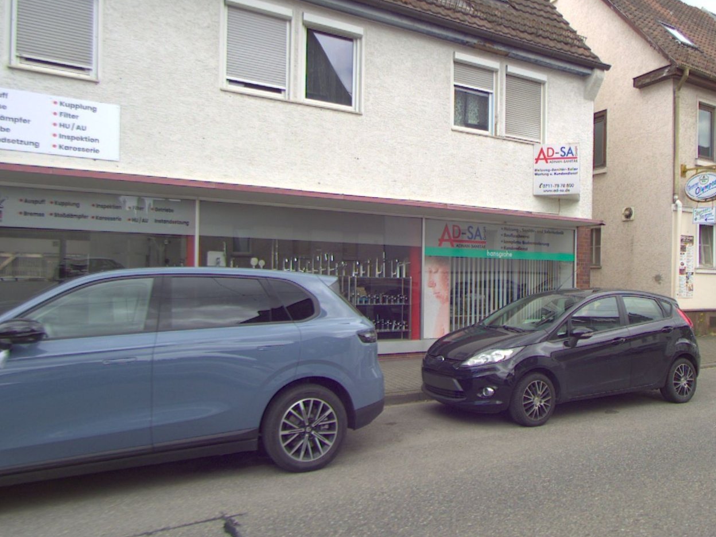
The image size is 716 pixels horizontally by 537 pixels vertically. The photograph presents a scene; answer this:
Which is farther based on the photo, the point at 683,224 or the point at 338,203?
the point at 683,224

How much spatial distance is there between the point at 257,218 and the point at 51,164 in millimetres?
2772

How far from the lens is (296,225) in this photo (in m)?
9.33

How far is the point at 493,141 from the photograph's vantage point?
1094 cm

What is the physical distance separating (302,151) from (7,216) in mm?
4069

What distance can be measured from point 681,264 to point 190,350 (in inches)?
515

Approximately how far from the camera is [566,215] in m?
10.8

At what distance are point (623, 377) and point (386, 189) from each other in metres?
5.07

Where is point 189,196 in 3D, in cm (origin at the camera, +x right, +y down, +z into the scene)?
(-249, -103, 871)

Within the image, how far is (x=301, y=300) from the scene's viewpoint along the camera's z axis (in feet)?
16.4

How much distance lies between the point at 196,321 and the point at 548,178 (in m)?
8.67

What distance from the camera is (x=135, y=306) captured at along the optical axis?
18.8ft

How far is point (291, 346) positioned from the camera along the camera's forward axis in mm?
4657

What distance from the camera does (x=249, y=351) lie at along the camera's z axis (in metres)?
4.55

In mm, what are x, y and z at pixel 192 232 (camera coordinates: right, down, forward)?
(-2421, -515, 8644)

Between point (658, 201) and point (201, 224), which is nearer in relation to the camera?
point (201, 224)

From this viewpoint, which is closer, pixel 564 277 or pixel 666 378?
pixel 666 378

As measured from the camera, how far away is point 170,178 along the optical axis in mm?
7772

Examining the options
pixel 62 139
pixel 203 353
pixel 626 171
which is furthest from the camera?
pixel 626 171

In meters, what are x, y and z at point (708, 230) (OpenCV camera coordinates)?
(9.30, -0.97, 14.14)

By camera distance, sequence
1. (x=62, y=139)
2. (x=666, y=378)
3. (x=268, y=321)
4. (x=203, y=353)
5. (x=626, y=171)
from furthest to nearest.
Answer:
(x=626, y=171) > (x=62, y=139) > (x=666, y=378) > (x=268, y=321) > (x=203, y=353)

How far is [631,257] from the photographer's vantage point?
14183mm

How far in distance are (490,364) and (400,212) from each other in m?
4.84
